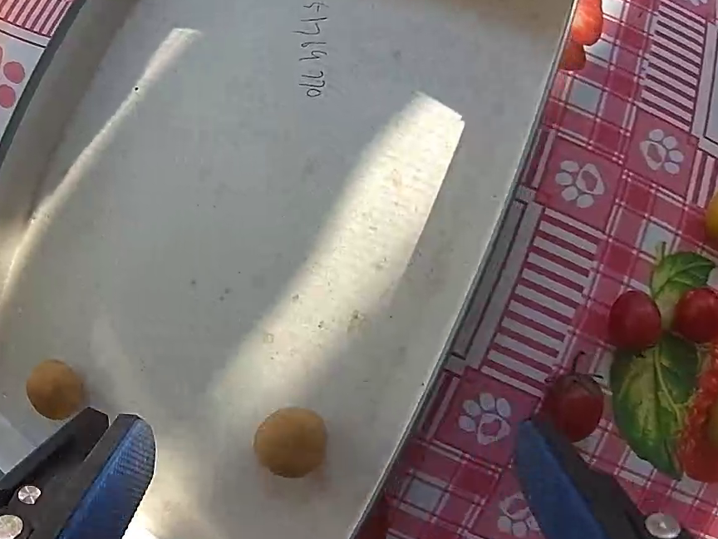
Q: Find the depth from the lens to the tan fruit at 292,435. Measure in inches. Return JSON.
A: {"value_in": 6.5}
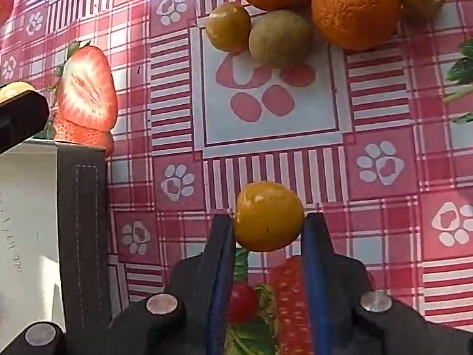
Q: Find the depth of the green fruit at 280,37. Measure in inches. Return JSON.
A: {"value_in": 6.5}
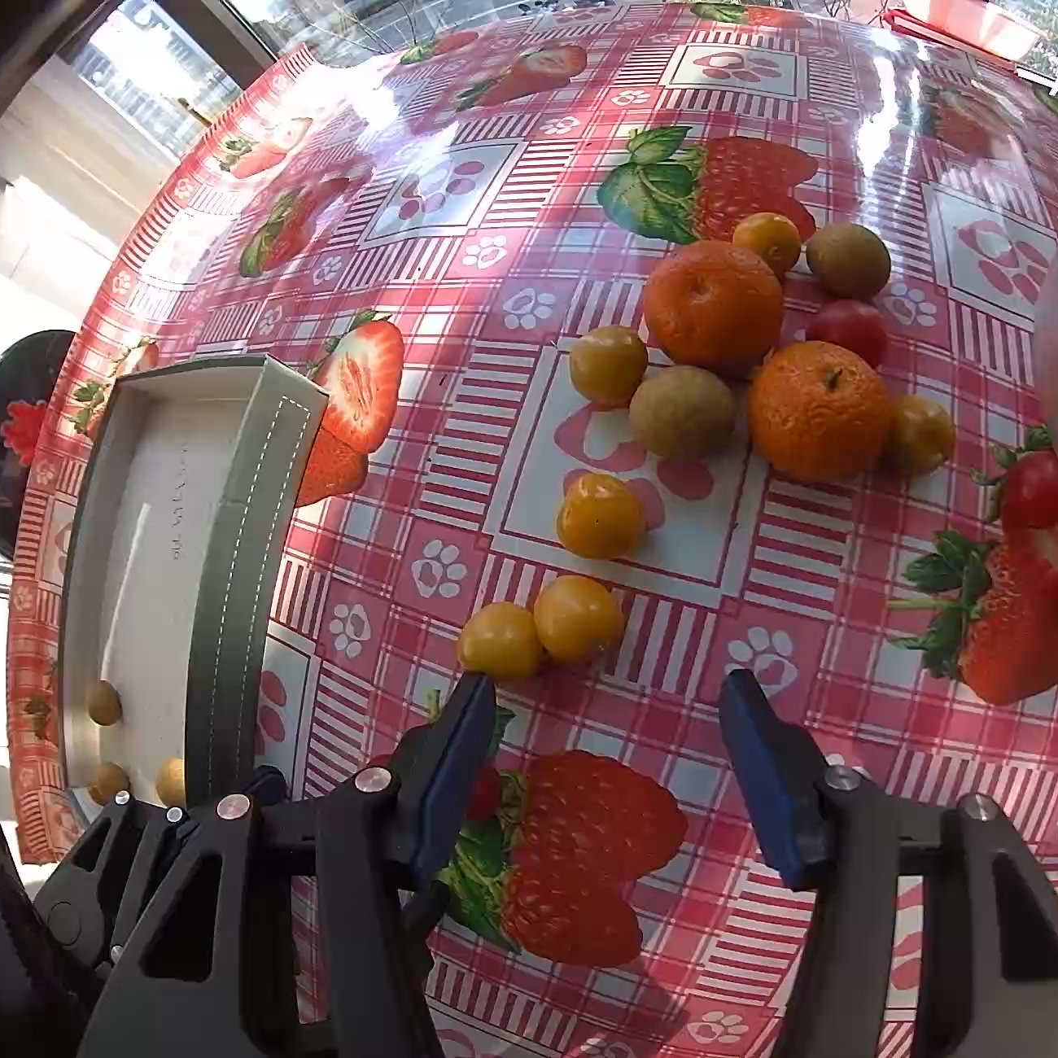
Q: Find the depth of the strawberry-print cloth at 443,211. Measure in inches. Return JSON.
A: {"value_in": 7.1}
